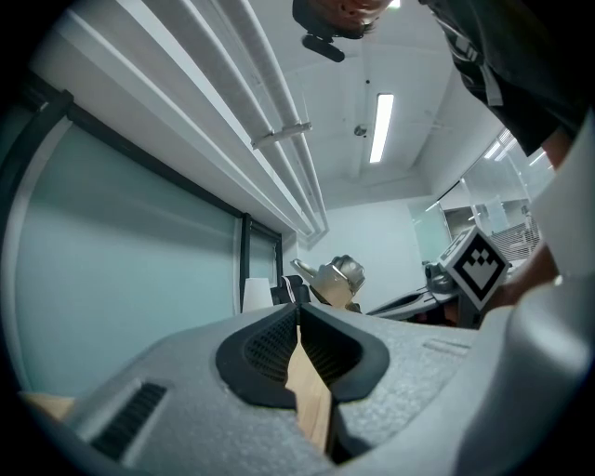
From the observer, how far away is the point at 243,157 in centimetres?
96.9

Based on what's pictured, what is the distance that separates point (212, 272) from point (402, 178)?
4.221 metres

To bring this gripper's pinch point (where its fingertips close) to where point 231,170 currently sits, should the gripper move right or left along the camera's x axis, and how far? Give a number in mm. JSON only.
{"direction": "left", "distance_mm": 492}

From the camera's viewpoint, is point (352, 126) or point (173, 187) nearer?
point (173, 187)

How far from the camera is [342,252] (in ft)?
9.846

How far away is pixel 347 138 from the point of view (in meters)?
2.249

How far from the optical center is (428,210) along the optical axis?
259.0 cm

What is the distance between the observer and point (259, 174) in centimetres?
119.3

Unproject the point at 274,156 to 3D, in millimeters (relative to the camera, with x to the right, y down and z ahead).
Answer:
(-189, -625, 997)

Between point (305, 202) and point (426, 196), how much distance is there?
10.443 ft

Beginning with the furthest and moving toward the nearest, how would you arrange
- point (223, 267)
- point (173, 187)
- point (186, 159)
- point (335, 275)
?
point (223, 267) → point (173, 187) → point (186, 159) → point (335, 275)

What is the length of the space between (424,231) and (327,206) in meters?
2.340

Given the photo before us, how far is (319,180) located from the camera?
11.306ft

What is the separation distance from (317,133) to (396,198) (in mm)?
2321

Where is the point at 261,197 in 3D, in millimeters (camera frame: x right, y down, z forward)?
(-362, -383, 1311)

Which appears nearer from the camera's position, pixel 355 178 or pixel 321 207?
pixel 321 207

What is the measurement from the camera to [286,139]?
2.027 metres

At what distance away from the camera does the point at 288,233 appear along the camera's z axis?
2.356 metres

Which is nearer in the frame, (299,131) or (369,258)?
(299,131)

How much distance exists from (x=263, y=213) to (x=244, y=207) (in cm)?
23.6

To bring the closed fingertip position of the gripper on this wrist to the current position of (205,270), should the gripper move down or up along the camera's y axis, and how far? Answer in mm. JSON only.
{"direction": "down", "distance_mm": 211}

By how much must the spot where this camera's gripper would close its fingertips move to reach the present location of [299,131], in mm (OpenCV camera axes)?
(-3, -713, 648)

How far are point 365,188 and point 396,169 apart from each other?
1.059 metres

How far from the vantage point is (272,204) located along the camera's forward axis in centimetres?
158.1

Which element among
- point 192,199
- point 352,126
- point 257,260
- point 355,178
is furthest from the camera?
point 355,178

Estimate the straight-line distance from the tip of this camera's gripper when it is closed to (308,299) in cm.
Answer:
206.5

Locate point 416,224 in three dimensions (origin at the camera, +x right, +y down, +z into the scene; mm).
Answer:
(2652, -280, 2618)
